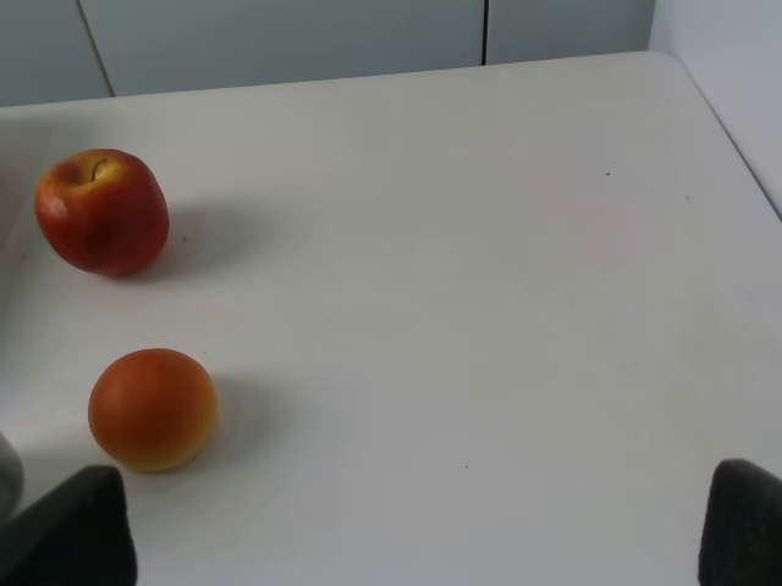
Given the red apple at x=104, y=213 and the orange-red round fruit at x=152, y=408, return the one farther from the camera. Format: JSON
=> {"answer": "red apple"}
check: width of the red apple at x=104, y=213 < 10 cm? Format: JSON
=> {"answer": true}
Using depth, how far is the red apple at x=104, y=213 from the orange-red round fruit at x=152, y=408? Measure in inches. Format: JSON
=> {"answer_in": 6.0}
